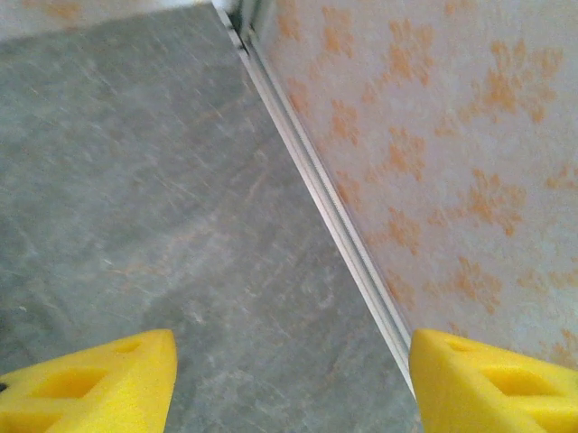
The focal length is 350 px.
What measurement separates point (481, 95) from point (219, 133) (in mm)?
260

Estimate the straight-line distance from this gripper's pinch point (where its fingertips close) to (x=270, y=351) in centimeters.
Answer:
28.4

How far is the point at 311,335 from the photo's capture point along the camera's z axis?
1.225 ft

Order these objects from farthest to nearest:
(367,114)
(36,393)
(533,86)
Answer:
(367,114)
(533,86)
(36,393)

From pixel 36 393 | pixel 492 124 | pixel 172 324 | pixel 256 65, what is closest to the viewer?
pixel 36 393

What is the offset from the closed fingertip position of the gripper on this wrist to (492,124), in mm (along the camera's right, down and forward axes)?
(146, -100, 163)

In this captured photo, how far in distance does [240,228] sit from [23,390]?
31.5 centimetres

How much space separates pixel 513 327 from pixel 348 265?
0.552 ft

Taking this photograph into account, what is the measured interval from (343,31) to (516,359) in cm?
34.6

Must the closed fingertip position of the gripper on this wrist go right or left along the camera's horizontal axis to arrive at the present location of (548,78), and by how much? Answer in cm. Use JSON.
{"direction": "right", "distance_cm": 15.6}

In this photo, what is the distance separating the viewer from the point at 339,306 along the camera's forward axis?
0.390 m

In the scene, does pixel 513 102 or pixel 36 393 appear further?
pixel 513 102

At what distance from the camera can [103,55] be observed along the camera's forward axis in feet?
1.227

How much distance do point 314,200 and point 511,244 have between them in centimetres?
20.2

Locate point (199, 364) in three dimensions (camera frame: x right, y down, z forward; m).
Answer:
(-0.089, 0.144, 0.334)

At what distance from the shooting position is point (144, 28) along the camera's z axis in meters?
0.395

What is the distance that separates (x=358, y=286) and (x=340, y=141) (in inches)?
6.84

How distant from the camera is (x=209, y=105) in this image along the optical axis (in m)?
0.399

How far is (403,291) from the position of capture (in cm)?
44.1

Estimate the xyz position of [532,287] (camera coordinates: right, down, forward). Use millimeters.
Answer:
(194, 60, 283)

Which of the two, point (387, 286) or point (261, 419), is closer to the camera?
point (261, 419)

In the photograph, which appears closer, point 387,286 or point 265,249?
point 265,249

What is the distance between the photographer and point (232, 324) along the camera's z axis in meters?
0.352

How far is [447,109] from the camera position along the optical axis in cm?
28.3

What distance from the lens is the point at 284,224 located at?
15.44 inches

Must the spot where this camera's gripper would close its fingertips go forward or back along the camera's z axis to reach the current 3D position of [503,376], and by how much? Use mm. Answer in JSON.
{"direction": "back", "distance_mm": 22}

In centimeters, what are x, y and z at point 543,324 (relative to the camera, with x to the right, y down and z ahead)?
(20.6, 9.1, 28.8)
